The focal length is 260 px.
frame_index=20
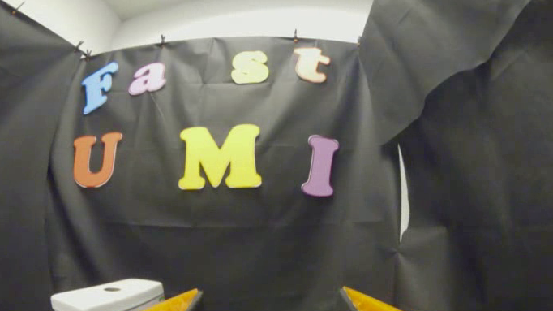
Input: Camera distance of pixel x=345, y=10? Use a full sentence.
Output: From the viewpoint of this photo, pixel x=345, y=10 is 177 cm away.
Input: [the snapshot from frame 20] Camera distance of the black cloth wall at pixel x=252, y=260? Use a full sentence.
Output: By my estimate, the black cloth wall at pixel x=252, y=260 is 108 cm from the camera.
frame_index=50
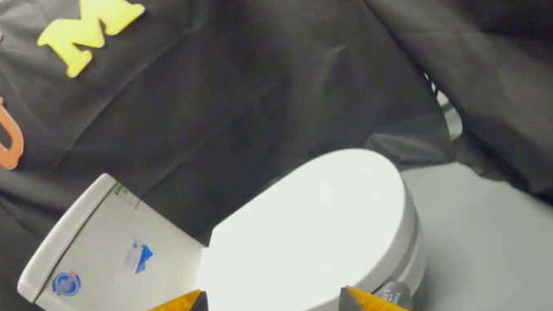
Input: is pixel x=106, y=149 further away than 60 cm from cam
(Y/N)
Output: Y
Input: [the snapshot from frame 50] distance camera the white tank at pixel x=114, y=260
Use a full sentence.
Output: The white tank at pixel x=114, y=260 appears at a camera distance of 38 cm.
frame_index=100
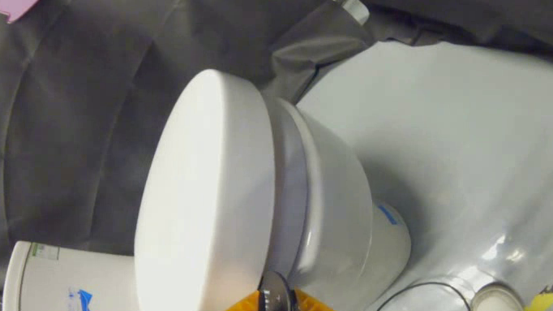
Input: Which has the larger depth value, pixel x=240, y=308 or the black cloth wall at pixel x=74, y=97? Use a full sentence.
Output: Checking pixel x=240, y=308 against the black cloth wall at pixel x=74, y=97, the farther from the camera turns out to be the black cloth wall at pixel x=74, y=97.
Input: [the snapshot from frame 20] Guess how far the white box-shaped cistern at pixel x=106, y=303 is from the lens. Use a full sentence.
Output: The white box-shaped cistern at pixel x=106, y=303 appears at a camera distance of 39 cm.
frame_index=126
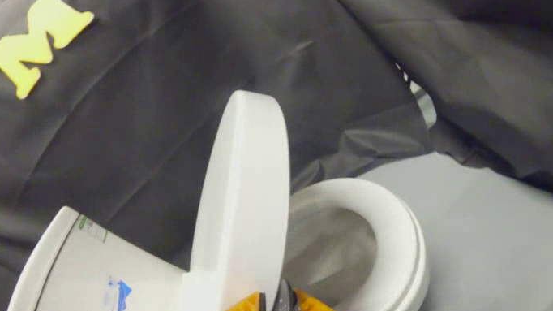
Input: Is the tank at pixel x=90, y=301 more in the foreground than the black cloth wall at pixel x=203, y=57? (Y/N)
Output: Y
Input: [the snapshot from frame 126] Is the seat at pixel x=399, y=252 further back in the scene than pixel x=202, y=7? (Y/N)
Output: N
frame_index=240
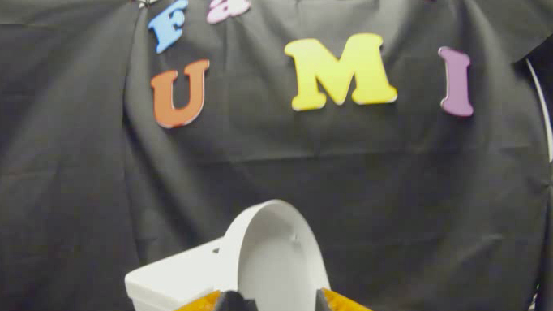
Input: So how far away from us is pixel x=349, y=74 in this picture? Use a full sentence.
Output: From where the picture was taken, pixel x=349, y=74 is about 90 cm away.
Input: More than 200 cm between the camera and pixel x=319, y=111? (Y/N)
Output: N
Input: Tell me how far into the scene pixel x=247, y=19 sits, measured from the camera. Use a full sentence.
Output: From the lens, pixel x=247, y=19 is about 102 cm away.
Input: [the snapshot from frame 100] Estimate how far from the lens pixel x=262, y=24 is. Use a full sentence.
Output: Relative to the camera, pixel x=262, y=24 sits at a depth of 80 cm.
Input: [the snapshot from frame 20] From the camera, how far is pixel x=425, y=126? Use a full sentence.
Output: From the lens, pixel x=425, y=126 is about 83 cm away.
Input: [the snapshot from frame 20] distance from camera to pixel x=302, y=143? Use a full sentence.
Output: Seen from the camera, pixel x=302, y=143 lies at a depth of 119 cm.
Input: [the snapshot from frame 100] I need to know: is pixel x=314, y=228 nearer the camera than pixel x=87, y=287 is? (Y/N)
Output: Y
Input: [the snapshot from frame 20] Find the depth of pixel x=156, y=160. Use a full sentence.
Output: The camera is separated from pixel x=156, y=160 by 114 cm.
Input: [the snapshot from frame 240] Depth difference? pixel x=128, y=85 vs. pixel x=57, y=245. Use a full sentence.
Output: Along the optical axis, pixel x=128, y=85 is offset behind pixel x=57, y=245 by 40 cm.
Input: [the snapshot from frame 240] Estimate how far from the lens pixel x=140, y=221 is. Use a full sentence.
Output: Pixel x=140, y=221 sits 111 cm from the camera.
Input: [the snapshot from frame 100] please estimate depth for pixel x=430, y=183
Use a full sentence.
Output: The distance between the lens and pixel x=430, y=183 is 47 cm.
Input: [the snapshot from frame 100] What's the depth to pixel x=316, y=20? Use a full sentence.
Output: Looking through the camera, pixel x=316, y=20 is about 79 cm away.
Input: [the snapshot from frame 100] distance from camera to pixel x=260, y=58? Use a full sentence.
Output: Pixel x=260, y=58 lies at roughly 91 cm from the camera.
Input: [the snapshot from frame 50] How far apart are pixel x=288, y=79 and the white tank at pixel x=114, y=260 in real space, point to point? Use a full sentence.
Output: In the real scene, pixel x=288, y=79 and the white tank at pixel x=114, y=260 are separated by 90 cm, point to point.
